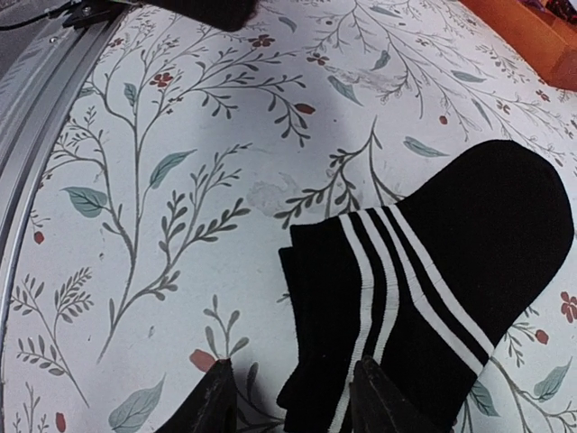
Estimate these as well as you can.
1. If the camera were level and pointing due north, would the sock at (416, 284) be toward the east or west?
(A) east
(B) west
A
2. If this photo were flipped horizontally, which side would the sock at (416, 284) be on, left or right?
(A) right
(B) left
B
